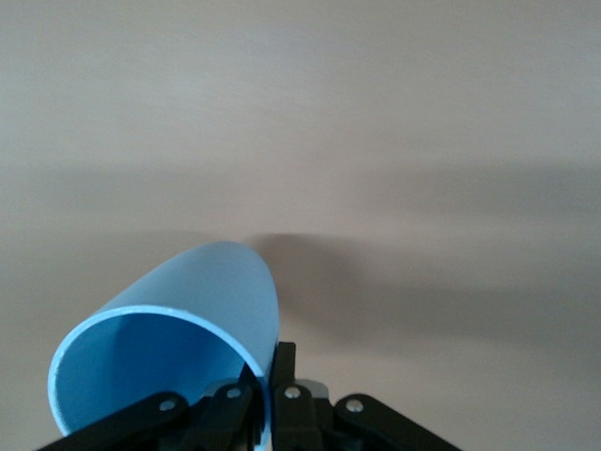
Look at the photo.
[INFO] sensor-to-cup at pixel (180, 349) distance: 19.2 centimetres
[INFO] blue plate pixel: no blue plate visible
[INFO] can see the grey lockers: no
